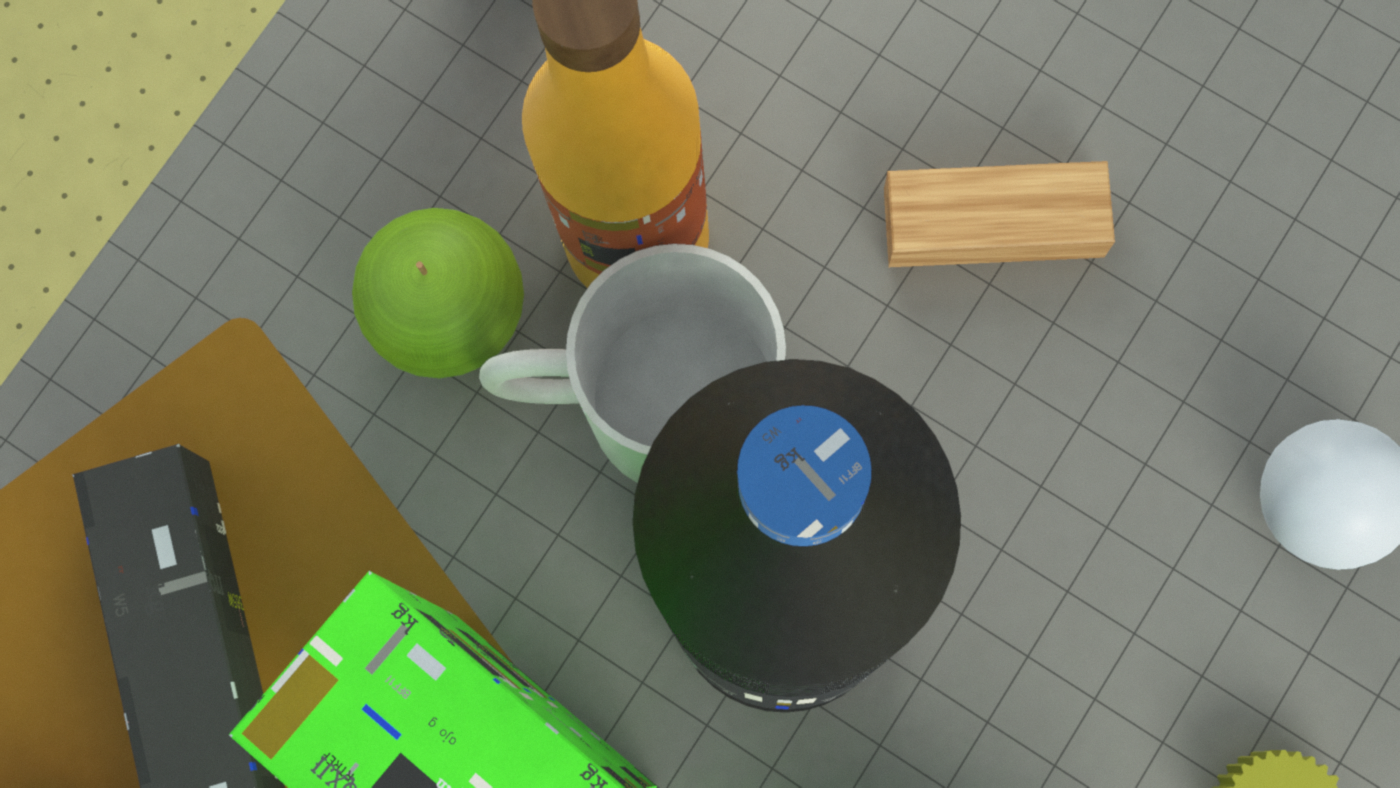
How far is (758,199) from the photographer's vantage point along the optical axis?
73.9 centimetres

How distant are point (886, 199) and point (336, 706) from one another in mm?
317

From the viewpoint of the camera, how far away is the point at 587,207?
607 mm

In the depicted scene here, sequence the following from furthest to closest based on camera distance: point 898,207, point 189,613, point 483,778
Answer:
point 898,207 → point 189,613 → point 483,778

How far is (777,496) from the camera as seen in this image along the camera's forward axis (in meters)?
0.400

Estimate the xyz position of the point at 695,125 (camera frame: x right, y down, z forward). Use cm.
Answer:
(-0.2, -9.0, 59.9)

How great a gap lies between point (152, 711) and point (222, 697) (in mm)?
26

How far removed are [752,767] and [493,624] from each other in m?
0.116

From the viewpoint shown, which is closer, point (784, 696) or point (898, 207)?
point (784, 696)

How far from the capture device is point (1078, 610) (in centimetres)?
70.1

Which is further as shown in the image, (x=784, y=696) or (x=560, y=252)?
(x=560, y=252)

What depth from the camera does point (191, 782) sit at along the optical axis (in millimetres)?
656

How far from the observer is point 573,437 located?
72.1 cm

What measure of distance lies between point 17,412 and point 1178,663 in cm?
47.7

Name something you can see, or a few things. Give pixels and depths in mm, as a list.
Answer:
- bottle [613, 136]: 568 mm

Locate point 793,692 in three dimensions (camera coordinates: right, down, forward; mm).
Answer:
(27, 86, 514)

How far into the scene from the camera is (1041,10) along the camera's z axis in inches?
29.63

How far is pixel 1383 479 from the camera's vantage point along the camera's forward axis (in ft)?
2.138
